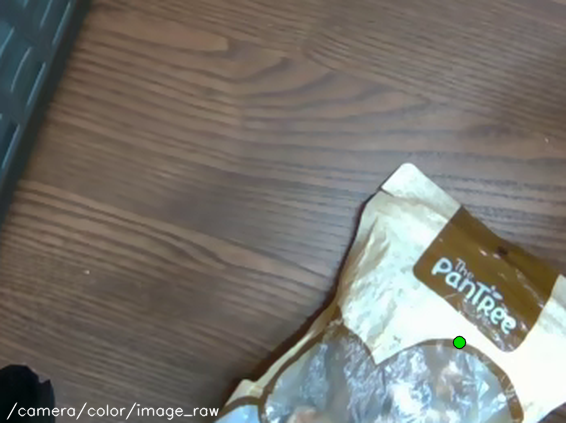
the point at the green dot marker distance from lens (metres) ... 0.283
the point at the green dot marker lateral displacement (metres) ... 0.087 right
